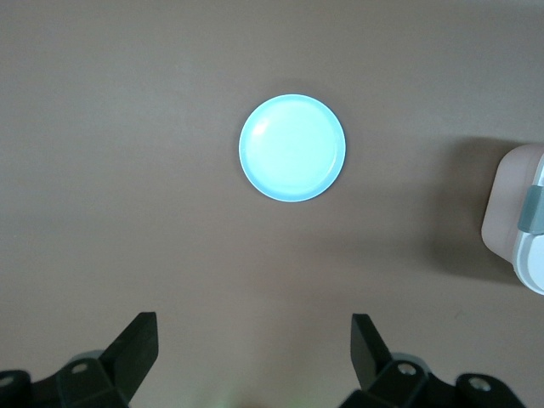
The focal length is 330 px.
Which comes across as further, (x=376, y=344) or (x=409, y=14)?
(x=409, y=14)

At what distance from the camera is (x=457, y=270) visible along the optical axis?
0.620m

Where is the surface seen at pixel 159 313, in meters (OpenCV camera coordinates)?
(-0.234, 0.214, 0.665)

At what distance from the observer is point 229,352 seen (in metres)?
0.673

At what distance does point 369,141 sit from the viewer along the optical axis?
0.586 m

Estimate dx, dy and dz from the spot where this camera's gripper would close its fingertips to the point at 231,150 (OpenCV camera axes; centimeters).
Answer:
(-6.8, -16.6, 43.6)

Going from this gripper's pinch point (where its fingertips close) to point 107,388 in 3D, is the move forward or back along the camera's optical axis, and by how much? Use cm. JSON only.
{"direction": "back", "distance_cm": 7.4}

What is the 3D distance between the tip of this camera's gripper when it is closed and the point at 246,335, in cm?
53.9

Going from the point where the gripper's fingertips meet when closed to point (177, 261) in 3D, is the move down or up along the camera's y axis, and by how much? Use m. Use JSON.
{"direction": "down", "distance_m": 0.043}

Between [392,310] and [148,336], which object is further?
[392,310]

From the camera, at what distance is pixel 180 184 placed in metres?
0.616

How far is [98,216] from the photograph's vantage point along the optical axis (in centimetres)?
63.5

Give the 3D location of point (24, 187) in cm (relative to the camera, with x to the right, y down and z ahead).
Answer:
(-48.5, -3.9, 63.2)

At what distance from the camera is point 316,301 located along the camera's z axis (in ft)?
2.112

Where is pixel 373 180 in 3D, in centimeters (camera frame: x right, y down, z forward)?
(17.9, -4.9, 59.8)

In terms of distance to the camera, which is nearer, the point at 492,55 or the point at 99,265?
the point at 492,55

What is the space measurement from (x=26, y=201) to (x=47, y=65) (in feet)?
0.852

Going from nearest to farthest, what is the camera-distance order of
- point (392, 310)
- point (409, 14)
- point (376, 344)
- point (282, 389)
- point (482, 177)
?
1. point (376, 344)
2. point (409, 14)
3. point (482, 177)
4. point (392, 310)
5. point (282, 389)

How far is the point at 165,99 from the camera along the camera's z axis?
0.590 metres

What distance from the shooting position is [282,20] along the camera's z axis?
558 mm

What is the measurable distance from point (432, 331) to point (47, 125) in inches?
32.92

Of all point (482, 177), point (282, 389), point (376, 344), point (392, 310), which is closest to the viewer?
point (376, 344)

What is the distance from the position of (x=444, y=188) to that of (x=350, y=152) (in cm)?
18.4

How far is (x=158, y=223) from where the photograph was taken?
0.631 metres

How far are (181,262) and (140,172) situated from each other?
0.189 meters

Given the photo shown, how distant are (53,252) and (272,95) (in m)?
0.529

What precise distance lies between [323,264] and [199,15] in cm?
49.8
